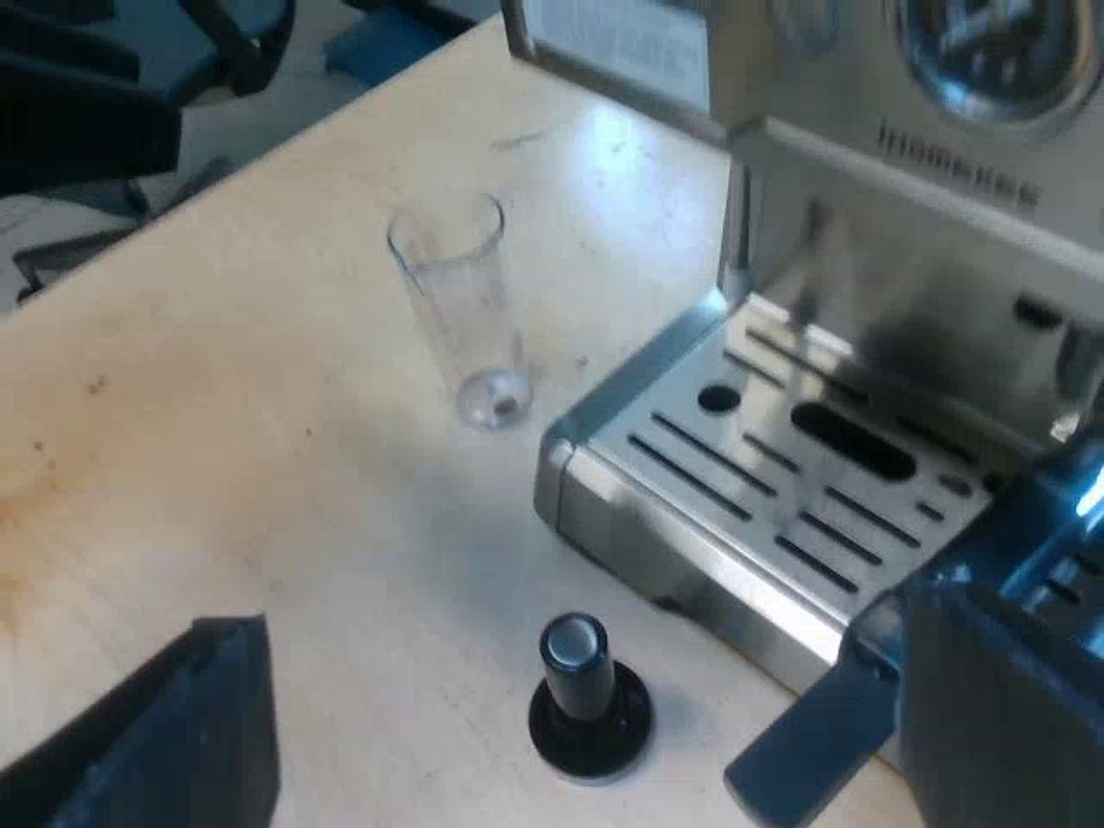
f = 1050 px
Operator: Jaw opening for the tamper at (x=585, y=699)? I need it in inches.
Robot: 1.8in or so.
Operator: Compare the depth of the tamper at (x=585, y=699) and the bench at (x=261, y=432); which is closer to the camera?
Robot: The tamper is closer to the camera.
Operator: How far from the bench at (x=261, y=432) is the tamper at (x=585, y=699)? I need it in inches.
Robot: Looks like 10.1in.
